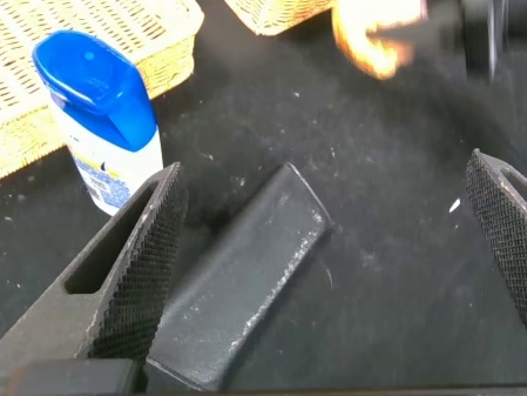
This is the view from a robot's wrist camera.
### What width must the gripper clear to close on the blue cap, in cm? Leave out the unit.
3.6

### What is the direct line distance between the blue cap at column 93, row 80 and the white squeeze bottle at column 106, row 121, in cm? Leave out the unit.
1.8

